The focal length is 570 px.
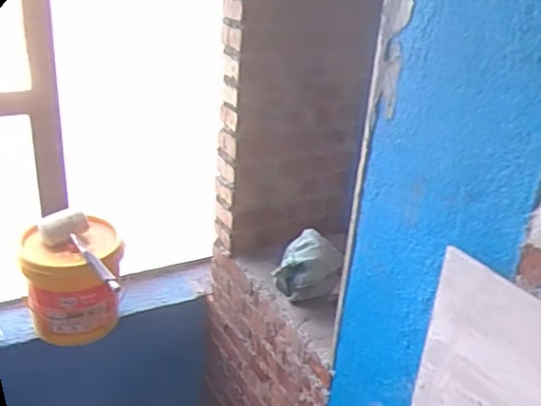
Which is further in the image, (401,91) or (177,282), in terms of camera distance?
(177,282)

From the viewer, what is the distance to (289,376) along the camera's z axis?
1.231 meters

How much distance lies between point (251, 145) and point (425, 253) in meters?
0.588

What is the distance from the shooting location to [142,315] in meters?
1.561

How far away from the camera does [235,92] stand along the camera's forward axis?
1.219m

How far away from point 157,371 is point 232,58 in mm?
916

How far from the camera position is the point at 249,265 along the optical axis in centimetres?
136.9

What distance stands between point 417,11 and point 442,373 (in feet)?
1.604

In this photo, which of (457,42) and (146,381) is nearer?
(457,42)

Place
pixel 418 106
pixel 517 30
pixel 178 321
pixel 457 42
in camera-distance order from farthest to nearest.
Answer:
1. pixel 178 321
2. pixel 418 106
3. pixel 457 42
4. pixel 517 30

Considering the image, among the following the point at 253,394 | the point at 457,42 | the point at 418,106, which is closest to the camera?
the point at 457,42

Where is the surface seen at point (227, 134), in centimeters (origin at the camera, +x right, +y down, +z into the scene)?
(-9.7, -15.5, 128.8)

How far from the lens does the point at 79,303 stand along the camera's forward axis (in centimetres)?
128.5

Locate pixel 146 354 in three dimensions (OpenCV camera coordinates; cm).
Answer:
(-34.8, 42.6, 160.9)

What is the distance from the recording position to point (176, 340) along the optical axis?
5.219ft

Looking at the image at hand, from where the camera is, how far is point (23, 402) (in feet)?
5.382

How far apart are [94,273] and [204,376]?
505 mm

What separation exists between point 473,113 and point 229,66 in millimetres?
641

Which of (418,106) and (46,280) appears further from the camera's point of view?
(46,280)

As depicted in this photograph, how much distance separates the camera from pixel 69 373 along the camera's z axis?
1625mm

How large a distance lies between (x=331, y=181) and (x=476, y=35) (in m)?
0.767

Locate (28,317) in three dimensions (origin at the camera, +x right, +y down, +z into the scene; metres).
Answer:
(-0.581, 0.275, 1.377)

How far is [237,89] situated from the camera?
1.224 m
